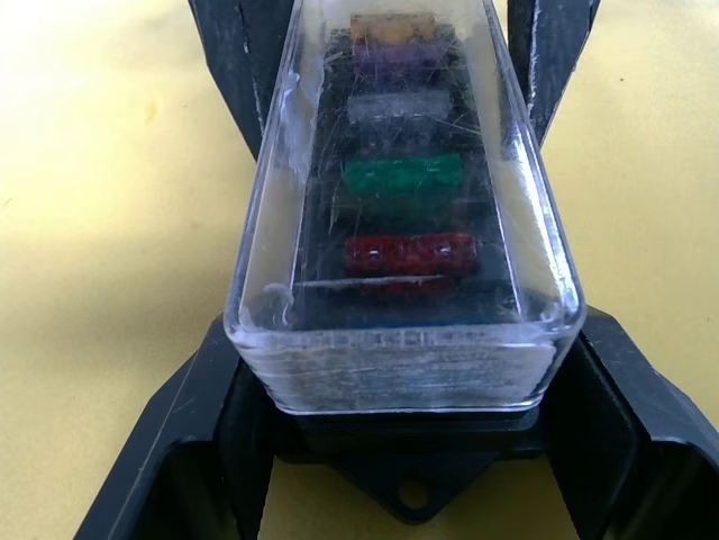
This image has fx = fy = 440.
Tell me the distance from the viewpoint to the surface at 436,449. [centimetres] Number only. 7.0
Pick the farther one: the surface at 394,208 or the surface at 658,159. surface at 658,159
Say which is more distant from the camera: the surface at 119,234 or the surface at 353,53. surface at 119,234
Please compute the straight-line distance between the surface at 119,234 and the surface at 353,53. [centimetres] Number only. 7.7
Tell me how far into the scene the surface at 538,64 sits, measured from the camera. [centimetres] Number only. 8.4
